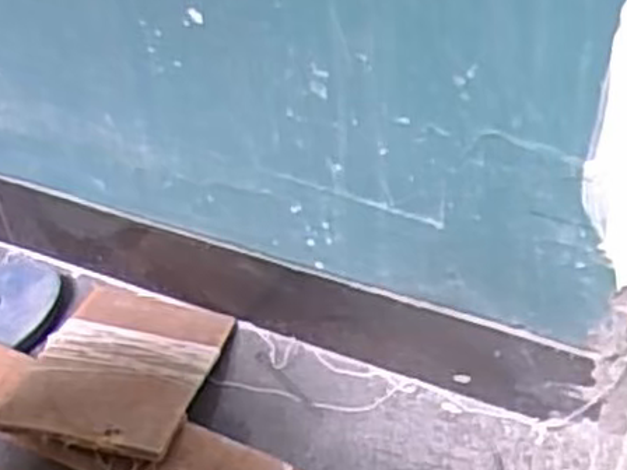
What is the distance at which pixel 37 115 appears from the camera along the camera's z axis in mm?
727

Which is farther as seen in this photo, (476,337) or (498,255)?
(476,337)

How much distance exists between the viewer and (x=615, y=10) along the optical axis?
0.45 m

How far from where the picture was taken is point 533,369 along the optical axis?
64.8cm

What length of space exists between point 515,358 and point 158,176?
291 millimetres

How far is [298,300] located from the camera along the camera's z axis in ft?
2.41

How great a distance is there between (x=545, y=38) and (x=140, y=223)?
0.40 metres

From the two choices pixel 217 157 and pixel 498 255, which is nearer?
pixel 498 255

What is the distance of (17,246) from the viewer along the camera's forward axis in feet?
2.91

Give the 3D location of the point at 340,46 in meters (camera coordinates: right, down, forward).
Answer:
(0.016, -0.109, 0.548)

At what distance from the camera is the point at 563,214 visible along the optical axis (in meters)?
0.54

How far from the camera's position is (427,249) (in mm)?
621

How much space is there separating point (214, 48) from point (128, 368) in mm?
252

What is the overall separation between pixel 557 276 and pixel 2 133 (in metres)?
0.45

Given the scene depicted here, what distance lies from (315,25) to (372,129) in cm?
7.2

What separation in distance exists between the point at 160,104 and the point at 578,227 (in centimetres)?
29.7

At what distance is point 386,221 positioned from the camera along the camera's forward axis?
62.1 centimetres

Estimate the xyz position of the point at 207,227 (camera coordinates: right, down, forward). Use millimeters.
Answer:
(-80, -6, 720)

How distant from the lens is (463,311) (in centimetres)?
64.6

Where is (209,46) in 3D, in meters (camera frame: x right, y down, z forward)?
(-0.065, -0.118, 0.598)

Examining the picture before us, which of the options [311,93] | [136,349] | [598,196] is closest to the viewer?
[598,196]

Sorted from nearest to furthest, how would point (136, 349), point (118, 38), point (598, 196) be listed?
1. point (598, 196)
2. point (118, 38)
3. point (136, 349)

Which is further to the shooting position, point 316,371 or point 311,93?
point 316,371
